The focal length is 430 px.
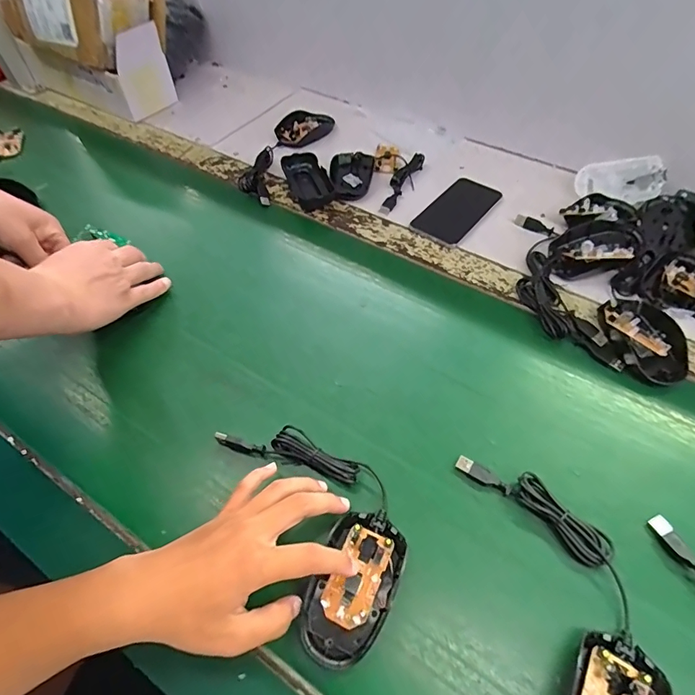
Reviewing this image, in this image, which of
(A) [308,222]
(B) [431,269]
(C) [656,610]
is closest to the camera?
(C) [656,610]

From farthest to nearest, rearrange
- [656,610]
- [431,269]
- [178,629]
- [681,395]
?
[431,269] → [681,395] → [656,610] → [178,629]

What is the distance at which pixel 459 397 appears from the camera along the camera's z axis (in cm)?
41.8

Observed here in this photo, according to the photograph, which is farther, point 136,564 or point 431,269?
point 431,269

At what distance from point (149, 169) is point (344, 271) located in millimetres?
391

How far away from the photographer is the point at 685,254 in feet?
1.734

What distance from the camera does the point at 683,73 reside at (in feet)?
2.136

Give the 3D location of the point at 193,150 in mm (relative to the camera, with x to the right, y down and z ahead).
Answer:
(-242, -310, 678)

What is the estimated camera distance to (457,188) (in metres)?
0.617

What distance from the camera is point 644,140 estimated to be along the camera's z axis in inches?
27.80

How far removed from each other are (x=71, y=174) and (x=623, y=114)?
0.870 meters

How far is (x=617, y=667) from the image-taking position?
294 millimetres

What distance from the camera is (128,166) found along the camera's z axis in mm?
678

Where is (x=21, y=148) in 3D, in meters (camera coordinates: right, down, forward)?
(-0.508, -0.309, 0.672)

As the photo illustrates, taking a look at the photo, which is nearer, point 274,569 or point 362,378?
point 274,569

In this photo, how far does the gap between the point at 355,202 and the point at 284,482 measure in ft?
1.328

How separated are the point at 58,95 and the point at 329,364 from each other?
0.736 meters

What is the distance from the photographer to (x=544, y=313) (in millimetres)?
470

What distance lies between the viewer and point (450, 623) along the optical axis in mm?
324

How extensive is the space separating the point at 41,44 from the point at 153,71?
16.4 cm

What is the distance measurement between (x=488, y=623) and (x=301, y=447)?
0.198 metres

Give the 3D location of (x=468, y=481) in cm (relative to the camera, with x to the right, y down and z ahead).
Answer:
(10.6, 11.7, 37.8)

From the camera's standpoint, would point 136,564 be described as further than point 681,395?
No
